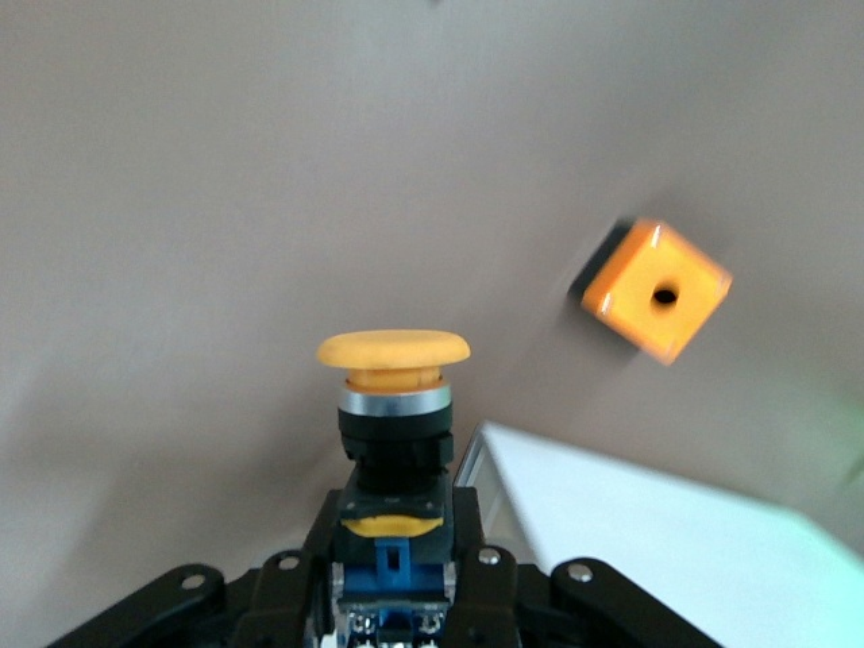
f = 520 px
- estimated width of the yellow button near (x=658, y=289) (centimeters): 8.4
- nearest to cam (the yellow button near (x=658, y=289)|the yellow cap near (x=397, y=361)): yellow cap
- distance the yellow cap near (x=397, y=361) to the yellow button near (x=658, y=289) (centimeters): 30.7
